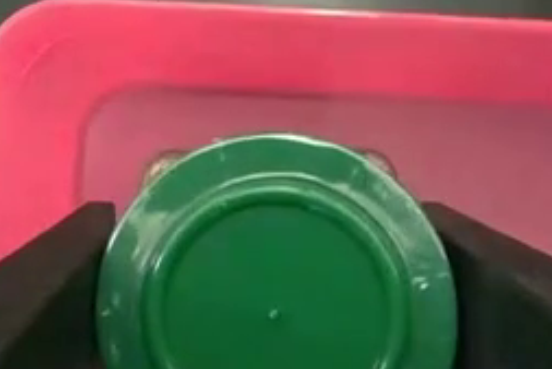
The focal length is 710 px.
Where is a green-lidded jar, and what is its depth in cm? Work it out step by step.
Pixel: (278, 293)
Endpoints: (99, 314), (454, 314)
Span in pixels = 454 - 99 = 355 px
Real span: about 4.2 cm
Distance = focal length * real span / span in pixels = 710 * 4.2 / 355 = 8.4 cm
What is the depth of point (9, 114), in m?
0.16
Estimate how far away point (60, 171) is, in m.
0.20
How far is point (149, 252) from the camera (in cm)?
8.5
